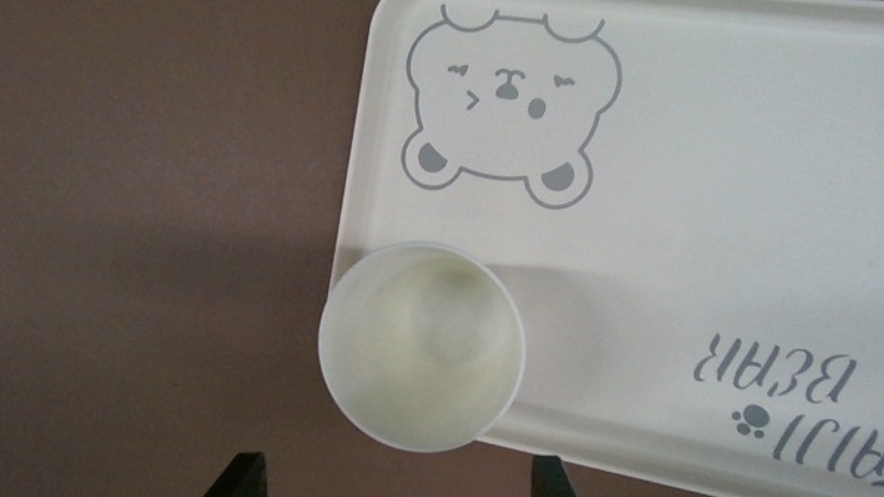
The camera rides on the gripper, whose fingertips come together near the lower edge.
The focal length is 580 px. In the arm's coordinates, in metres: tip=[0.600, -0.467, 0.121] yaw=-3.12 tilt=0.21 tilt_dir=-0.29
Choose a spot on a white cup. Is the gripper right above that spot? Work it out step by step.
White cup: at (420, 342)
Where the gripper would land: (430, 445)
Gap right in the image ≈ -0.021 m
Gap up in the image ≈ 0.026 m
Image right, in the arm's axes = (cos(yaw), sin(yaw)) = (cos(-3.12), sin(-3.12)) = (-1.000, -0.022)
Image up, in the arm's axes = (-sin(yaw), cos(yaw)) = (0.022, -1.000)
Move = gap right · image right + gap up · image up = -0.021 · (-1.000, -0.022) + 0.026 · (0.022, -1.000) = (0.022, -0.026) m
Goal = tip + move = (0.600, -0.467) + (0.022, -0.026) = (0.622, -0.493) m
Distance to move = √(0.022² + (-0.026)²) = 0.034 m
Lined up (within 0.02 m)? 0.034 ≥ 0.02, so no
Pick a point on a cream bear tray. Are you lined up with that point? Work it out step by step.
Cream bear tray: at (667, 160)
Where the gripper would land: (430, 445)
Gap right in the image ≈ 0.097 m
Gap up in the image ≈ 0.111 m
Image right, in the arm's axes = (cos(yaw), sin(yaw)) = (cos(-3.12), sin(-3.12)) = (-1.000, -0.022)
Image up, in the arm's axes = (-sin(yaw), cos(yaw)) = (0.022, -1.000)
Move = gap right · image right + gap up · image up = 0.097 · (-1.000, -0.022) + 0.111 · (0.022, -1.000) = (-0.095, -0.113) m
Goal = tip + move = (0.600, -0.467) + (-0.095, -0.113) = (0.505, -0.580) m
Distance to move = √((-0.095)² + (-0.113)²) = 0.148 m
Lined up (within 0.02 m)? 0.148 ≥ 0.02, so no
